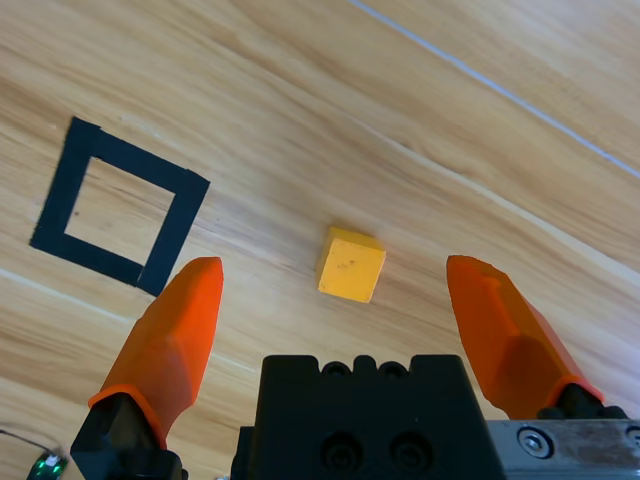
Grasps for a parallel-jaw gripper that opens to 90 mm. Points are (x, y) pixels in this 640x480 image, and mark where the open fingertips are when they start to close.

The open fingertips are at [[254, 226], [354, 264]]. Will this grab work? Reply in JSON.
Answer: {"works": false, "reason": "finger_hits_object"}

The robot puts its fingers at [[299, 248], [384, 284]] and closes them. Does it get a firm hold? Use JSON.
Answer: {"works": true}

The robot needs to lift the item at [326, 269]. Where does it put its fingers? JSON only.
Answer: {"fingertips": [[307, 248], [383, 268]]}

